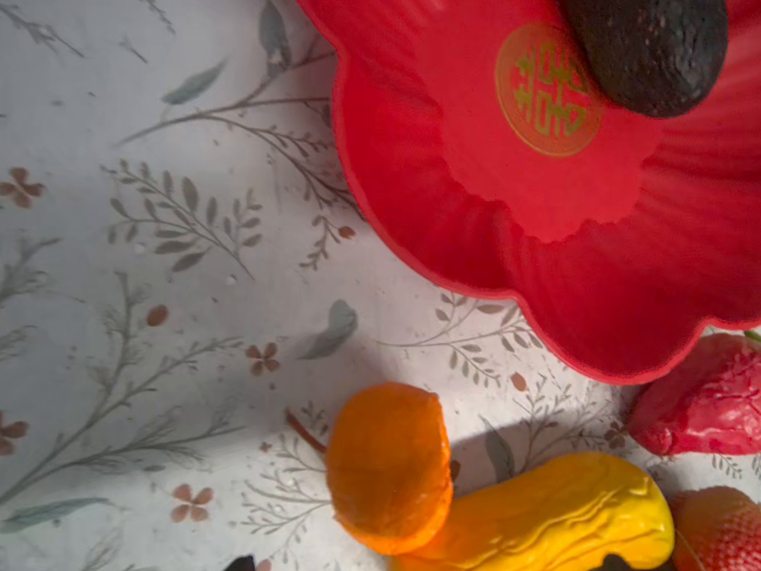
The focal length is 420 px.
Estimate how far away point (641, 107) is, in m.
0.193
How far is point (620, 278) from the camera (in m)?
0.192
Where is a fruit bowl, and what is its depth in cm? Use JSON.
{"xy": [638, 224], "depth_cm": 21.3}
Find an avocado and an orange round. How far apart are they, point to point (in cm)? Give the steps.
Avocado: pixel (646, 17), depth ≈ 17.4 cm
Orange round: pixel (389, 481), depth ≈ 12.7 cm
Difference across the image ≈ 19.5 cm
Depth difference = 17.4 − 12.7 = 4.7 cm
Total distance = √(difference across the image² + depth difference²) = √(19.5² + 4.7²) = 20.1 cm
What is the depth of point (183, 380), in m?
0.153
